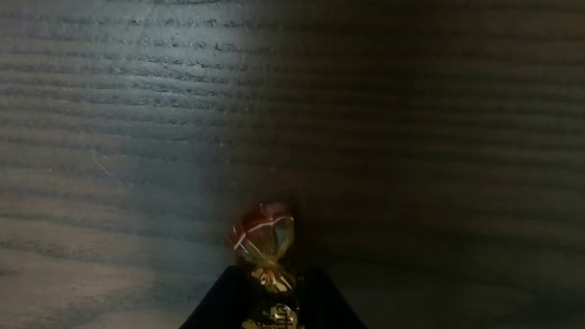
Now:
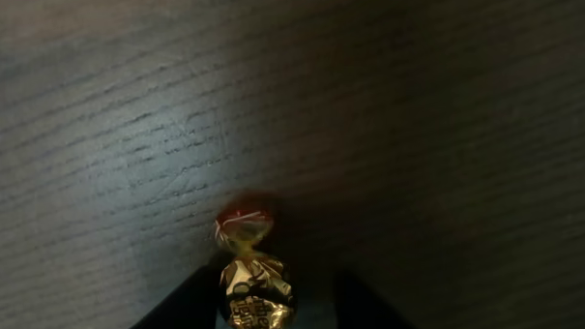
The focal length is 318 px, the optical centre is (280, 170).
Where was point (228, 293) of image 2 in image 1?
on the gripper
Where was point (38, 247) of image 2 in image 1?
out of view
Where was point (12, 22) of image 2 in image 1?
out of view
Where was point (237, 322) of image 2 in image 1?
on the gripper
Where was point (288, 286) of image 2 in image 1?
on the gripper
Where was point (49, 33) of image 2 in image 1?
out of view
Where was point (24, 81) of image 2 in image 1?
out of view
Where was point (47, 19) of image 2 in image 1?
out of view
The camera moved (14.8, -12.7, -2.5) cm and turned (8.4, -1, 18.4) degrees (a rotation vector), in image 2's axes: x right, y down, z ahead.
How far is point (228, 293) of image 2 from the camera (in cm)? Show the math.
Match in image 1: it moves with the camera, so can't triangulate
Estimated depth ≈ 8.2 cm
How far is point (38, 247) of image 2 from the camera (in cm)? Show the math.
Match in image 1: out of view, so can't triangulate
Estimated depth ≈ 9.2 cm
